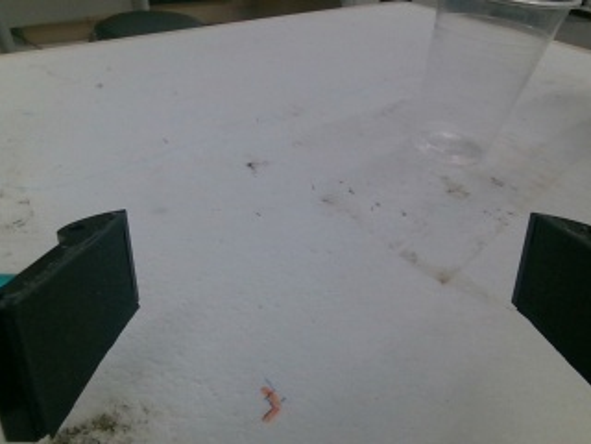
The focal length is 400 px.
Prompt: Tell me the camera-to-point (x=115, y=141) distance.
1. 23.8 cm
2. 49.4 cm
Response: 1.

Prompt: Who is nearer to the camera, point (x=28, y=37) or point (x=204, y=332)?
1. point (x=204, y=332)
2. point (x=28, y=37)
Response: 1.

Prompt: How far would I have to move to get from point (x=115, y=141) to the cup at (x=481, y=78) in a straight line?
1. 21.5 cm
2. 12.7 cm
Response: 1.

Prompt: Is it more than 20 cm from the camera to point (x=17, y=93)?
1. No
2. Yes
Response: 2.

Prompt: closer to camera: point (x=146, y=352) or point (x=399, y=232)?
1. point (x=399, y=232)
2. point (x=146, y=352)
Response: 2.

